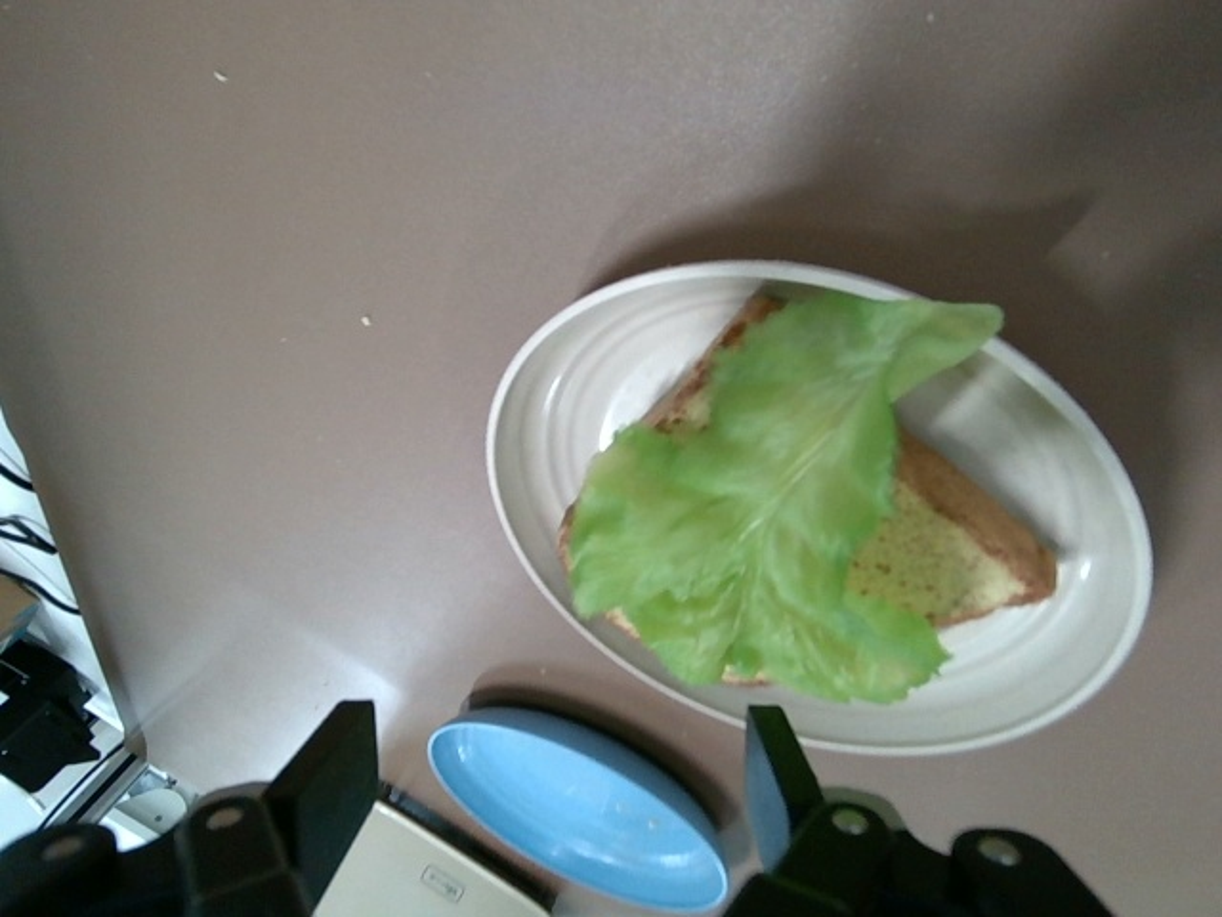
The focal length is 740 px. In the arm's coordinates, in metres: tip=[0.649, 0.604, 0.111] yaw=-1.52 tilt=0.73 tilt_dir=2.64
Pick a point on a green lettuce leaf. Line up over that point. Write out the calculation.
Green lettuce leaf: at (718, 533)
Going straight down, the gripper lands at: (649, 576)
Offset right in the picture ≈ 0.015 m
Offset up in the picture ≈ 0.012 m
Picture right, in the arm's axes = (cos(yaw), sin(yaw)) = (cos(-1.52), sin(-1.52)) = (0.051, -0.999)
Picture up, in the arm's axes = (-sin(yaw), cos(yaw)) = (0.999, 0.051)
Move = offset right × picture right + offset up × picture up = 0.015 × (0.051, -0.999) + 0.012 × (0.999, 0.051) = (0.013, -0.014) m
Target = tip + move = (0.649, 0.604) + (0.013, -0.014) = (0.662, 0.590) m
Distance to move = √(0.013² + (-0.014)²) = 0.019 m
Lined up before the move (within 0.02 m)? 0.019 < 0.02, so yes
